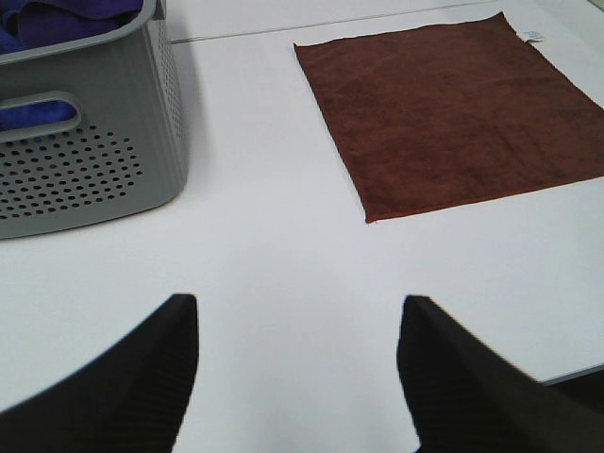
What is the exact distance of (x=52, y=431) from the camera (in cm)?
6.2

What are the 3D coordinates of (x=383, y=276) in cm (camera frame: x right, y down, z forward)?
(7.5, 6.3, 42.1)

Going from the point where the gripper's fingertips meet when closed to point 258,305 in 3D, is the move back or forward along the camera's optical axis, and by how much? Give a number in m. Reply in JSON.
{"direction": "forward", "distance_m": 0.281}

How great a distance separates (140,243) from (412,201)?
273mm

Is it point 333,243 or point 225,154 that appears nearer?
point 333,243

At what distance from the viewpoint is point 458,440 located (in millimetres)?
85

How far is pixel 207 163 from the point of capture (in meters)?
0.515

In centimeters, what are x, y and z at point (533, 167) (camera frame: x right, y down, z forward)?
(25.3, -4.2, 50.9)

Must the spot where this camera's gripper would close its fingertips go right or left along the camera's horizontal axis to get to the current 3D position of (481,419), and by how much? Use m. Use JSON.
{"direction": "right", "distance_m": 0.029}

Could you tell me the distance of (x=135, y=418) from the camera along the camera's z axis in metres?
0.078

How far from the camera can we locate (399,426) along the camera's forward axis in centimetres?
33.9

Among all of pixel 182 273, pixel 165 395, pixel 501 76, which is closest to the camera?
pixel 165 395

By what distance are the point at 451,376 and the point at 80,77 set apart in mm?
335

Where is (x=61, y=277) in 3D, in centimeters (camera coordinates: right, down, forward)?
(-21.3, 6.4, 42.0)

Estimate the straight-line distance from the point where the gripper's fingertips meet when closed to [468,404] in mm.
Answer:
50

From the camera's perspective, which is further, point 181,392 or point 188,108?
point 188,108

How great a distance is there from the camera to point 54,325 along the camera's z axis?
39.0 cm

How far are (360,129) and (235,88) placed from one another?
0.578 ft

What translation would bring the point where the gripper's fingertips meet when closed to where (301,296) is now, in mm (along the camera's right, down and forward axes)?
(1, 48, 287)

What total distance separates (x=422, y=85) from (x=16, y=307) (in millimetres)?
513

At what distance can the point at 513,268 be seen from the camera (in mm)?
427

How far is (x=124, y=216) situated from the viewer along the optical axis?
46.6cm

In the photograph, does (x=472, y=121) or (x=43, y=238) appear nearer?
(x=43, y=238)

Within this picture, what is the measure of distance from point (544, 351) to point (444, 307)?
0.265 ft

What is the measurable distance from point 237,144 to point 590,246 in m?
0.373

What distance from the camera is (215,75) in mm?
624

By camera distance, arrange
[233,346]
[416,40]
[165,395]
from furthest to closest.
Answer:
[416,40] → [233,346] → [165,395]
